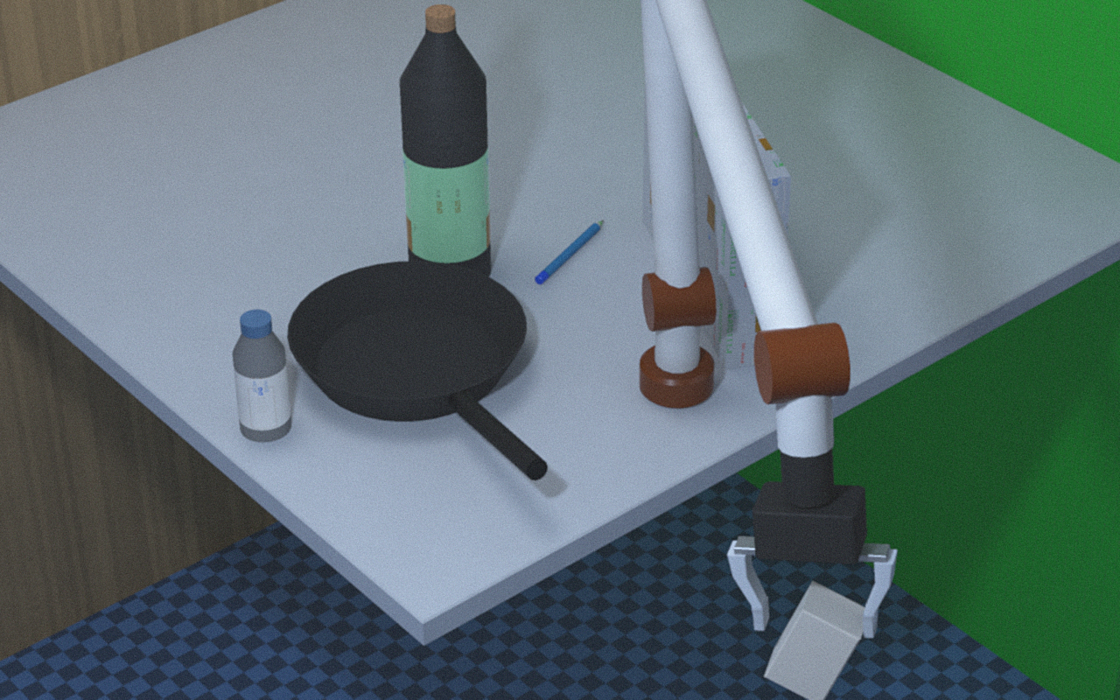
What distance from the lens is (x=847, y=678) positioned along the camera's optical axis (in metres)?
3.31

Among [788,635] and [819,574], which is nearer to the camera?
[788,635]

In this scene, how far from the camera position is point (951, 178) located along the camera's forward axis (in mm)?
2789

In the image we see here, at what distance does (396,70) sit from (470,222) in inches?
19.13

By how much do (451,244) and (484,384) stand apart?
21.2 cm

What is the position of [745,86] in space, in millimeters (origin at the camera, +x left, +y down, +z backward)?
(-221, -314, -2960)

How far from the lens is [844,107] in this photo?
2.92m

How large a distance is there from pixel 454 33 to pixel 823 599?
766 millimetres

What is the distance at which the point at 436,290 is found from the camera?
2579 mm

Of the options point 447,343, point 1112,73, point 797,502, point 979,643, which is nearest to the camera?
point 797,502

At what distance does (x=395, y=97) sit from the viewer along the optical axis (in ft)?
9.65

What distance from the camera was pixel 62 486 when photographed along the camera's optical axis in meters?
3.27

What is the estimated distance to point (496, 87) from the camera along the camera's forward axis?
116.58 inches

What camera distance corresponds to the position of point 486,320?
255.2cm

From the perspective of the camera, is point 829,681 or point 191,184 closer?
point 829,681

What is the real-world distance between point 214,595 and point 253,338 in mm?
1170

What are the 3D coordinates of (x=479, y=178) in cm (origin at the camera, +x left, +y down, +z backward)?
(8.2, -17.6, -254.8)
